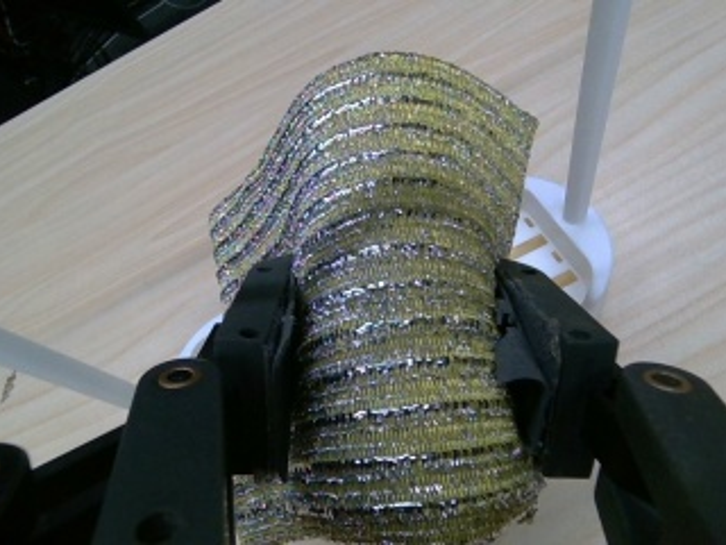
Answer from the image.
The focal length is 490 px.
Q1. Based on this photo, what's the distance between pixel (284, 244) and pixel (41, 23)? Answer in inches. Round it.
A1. 72 inches

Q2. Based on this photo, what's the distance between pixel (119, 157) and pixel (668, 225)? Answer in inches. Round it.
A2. 11 inches

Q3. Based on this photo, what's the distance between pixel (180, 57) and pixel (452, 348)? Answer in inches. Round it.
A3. 13 inches

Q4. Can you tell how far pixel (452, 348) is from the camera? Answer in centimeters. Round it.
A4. 8 centimeters

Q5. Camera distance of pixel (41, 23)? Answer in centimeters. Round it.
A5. 147 centimeters

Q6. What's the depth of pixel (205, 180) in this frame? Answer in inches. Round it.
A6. 10 inches

